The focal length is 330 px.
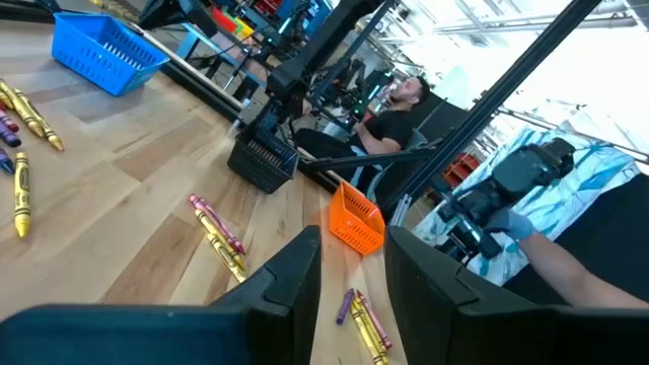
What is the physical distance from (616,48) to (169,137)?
3848 mm

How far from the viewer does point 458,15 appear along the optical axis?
3957mm

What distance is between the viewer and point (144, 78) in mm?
526

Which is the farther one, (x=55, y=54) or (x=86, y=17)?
(x=86, y=17)

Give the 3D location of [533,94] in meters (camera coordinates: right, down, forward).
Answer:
(2.140, -0.934, 3.366)

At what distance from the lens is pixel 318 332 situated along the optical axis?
0.374 meters

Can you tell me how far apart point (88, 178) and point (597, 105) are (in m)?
3.850

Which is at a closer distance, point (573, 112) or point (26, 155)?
point (26, 155)

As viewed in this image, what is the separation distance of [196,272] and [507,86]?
2.299 ft

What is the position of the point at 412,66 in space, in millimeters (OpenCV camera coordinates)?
(1031, -1437, 3965)

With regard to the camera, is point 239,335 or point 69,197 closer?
point 239,335

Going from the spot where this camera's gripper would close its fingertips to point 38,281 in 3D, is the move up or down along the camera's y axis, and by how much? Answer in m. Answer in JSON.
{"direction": "down", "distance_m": 0.047}

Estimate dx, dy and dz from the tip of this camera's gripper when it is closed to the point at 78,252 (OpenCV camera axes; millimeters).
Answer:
(-206, 34, 146)

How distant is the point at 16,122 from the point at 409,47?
448.8 centimetres

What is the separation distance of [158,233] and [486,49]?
14.365 ft

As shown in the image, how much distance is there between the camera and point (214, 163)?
1.707 feet

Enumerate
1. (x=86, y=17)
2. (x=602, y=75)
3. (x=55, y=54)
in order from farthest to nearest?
(x=602, y=75) > (x=86, y=17) > (x=55, y=54)

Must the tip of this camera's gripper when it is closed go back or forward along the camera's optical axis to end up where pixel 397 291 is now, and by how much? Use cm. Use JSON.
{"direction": "back", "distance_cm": 2.2}

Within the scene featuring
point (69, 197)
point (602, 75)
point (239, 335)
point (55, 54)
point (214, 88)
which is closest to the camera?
point (239, 335)

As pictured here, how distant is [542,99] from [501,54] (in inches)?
30.50

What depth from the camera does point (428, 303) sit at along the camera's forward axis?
7.1cm

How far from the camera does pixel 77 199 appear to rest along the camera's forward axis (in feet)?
0.962

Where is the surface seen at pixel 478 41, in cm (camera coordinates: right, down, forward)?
(180.6, -172.2, 389.5)

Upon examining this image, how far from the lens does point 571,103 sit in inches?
123.24

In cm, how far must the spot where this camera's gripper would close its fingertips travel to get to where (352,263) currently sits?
47.7

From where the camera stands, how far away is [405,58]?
13.319 feet

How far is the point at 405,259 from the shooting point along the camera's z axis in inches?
3.25
